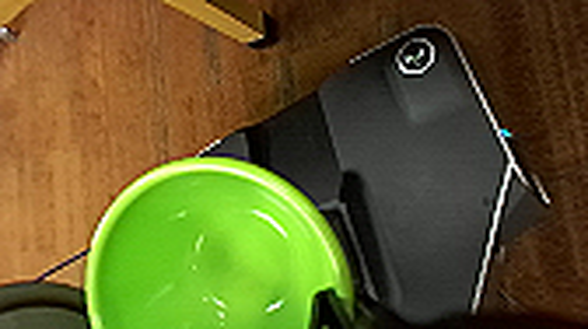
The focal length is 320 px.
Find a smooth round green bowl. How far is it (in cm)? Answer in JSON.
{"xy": [215, 257], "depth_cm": 16.8}
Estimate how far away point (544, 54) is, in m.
0.611
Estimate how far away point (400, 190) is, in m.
0.468
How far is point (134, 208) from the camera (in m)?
0.152
